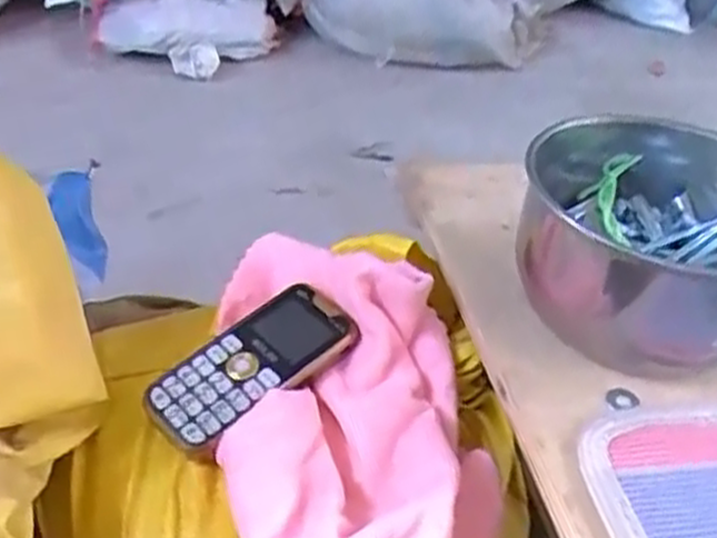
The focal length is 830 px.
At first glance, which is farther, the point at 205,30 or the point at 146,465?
the point at 205,30

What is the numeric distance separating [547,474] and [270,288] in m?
0.228

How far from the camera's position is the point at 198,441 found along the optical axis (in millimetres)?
463

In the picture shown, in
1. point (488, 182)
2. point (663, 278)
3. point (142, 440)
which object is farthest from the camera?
point (488, 182)

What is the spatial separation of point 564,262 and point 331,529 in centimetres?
20.0

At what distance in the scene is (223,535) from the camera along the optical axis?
44.4cm

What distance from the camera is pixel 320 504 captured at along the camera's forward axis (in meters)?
0.437

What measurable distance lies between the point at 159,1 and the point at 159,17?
0.041 metres

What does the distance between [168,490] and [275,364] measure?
9.2 centimetres

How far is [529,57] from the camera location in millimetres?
2476

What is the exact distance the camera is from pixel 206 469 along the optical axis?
463mm

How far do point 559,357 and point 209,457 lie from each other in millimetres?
204

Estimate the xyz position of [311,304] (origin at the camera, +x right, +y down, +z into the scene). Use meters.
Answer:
(-0.029, 0.022, 0.529)

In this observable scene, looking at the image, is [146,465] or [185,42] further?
[185,42]

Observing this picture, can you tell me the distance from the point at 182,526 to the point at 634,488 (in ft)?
0.776

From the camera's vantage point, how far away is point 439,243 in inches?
23.69

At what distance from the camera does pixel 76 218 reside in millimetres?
799

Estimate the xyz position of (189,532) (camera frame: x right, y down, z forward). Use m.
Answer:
(-0.090, 0.142, 0.450)

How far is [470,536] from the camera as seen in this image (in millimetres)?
427

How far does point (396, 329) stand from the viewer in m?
0.512

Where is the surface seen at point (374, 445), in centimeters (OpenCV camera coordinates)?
(0.9, 10.1, 47.7)

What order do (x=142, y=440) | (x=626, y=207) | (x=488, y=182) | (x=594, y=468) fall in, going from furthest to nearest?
(x=488, y=182) → (x=626, y=207) → (x=142, y=440) → (x=594, y=468)

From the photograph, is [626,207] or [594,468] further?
[626,207]
